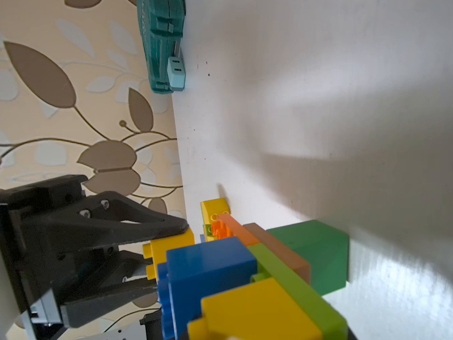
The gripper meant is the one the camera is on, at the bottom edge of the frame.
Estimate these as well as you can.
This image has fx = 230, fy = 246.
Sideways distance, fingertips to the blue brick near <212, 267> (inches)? 0.8 inches to the left.
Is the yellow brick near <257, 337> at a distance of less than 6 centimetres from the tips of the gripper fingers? Yes.
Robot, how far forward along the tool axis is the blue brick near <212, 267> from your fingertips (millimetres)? 13 millimetres.
